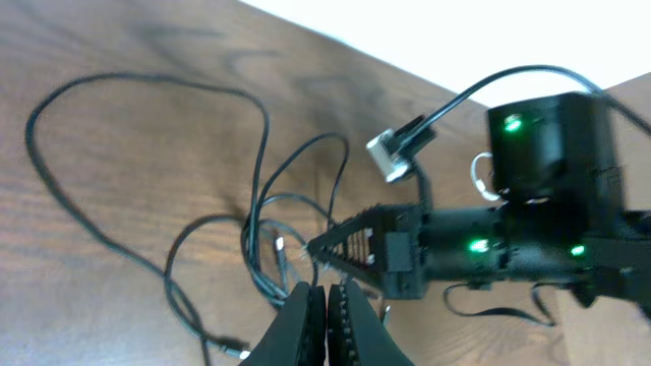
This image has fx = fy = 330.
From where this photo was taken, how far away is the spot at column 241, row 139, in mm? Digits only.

403

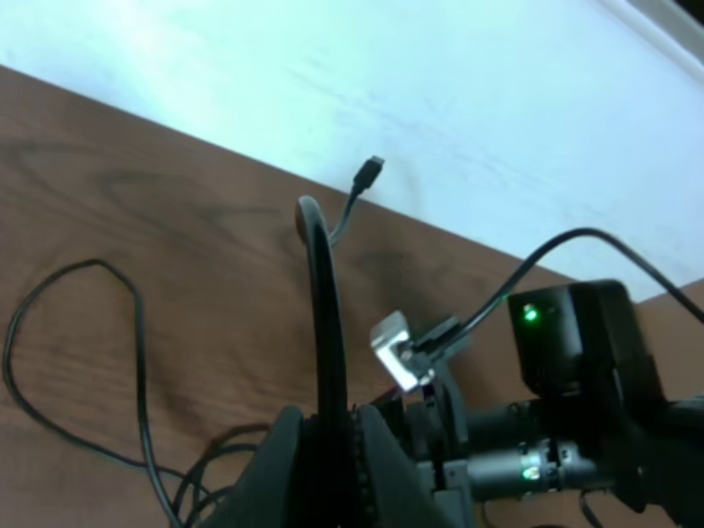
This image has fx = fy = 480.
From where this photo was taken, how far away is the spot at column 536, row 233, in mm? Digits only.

771

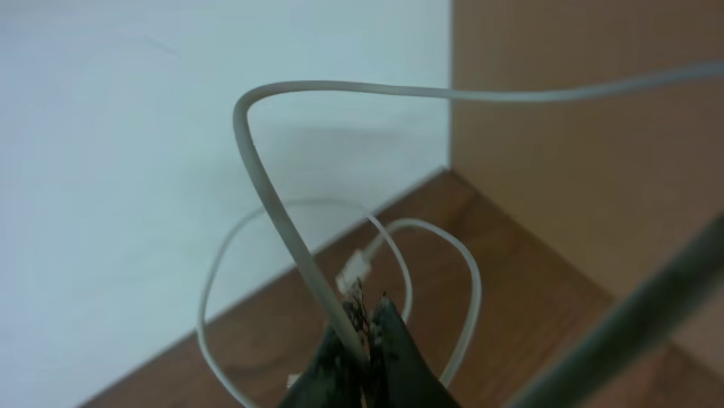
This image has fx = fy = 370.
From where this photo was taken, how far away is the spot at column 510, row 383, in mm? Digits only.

362

